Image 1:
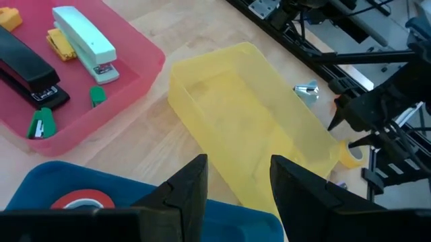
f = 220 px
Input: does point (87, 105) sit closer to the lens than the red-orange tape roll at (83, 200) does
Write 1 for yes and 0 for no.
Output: 0
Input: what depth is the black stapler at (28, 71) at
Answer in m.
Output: 0.228 meters
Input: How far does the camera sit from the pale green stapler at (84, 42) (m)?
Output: 0.279 meters
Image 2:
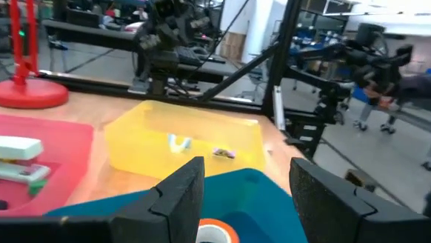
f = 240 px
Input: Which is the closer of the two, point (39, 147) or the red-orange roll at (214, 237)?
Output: The red-orange roll at (214, 237)
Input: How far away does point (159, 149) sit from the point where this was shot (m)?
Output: 0.361 meters
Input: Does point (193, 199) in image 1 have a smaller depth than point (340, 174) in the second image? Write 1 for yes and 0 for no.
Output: 1
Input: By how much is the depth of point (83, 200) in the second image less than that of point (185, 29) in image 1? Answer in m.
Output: 0.129 meters
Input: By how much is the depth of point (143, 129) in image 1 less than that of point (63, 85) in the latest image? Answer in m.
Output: 0.375 meters
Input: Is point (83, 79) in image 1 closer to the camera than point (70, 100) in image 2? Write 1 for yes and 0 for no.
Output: 1
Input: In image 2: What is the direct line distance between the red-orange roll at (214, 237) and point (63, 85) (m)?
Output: 0.637 meters
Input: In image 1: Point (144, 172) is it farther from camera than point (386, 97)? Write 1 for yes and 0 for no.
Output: 0
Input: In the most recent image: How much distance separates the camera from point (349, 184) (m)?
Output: 0.075 meters
